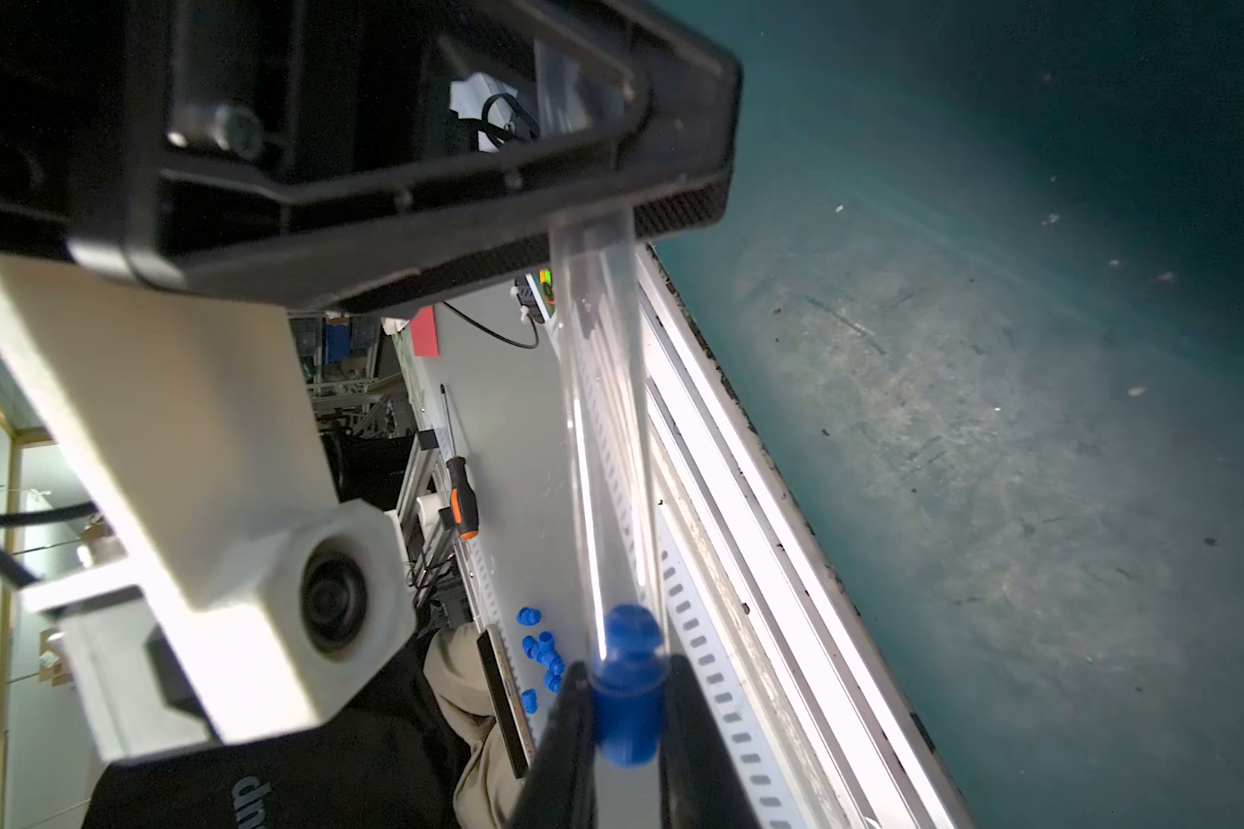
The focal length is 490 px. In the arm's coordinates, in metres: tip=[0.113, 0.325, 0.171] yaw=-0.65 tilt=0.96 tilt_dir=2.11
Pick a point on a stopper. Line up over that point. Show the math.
Stopper: pixel (628, 709)
Where the gripper would land: (951, 512)
Gap right in the image ≈ 0.013 m, after correcting for the viewing angle (in raw pixels, the point is left of the landing spot)
Gap up in the image ≈ 0.008 m, after correcting for the viewing angle (in raw pixels, the point is below the landing spot)
Image right, in the arm's axes = (cos(yaw), sin(yaw)) = (cos(-0.65), sin(-0.65)) = (0.796, -0.605)
Image up, in the arm's axes = (-sin(yaw), cos(yaw)) = (0.605, 0.796)
Move = gap right × image right + gap up × image up = 0.013 × (0.796, -0.605) + 0.008 × (0.605, 0.796) = (0.015, -0.001) m
Goal = tip + move = (0.113, 0.325) + (0.015, -0.001) = (0.128, 0.324) m
Distance to move = √(0.015² + (-0.001)²) = 0.015 m
Lined up before moving (within 0.02 m)? 0.015 < 0.02, so yes
